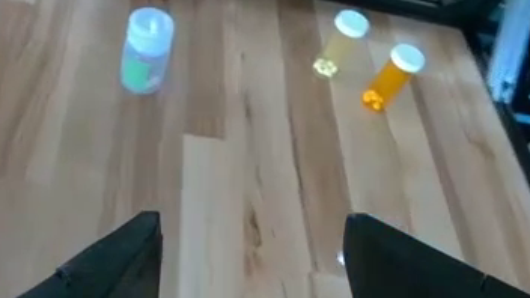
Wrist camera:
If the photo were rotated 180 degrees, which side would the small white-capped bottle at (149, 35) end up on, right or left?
Right
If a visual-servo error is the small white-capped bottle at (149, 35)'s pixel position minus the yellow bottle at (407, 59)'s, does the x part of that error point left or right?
Left
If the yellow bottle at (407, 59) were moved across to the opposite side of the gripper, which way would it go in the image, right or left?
Left
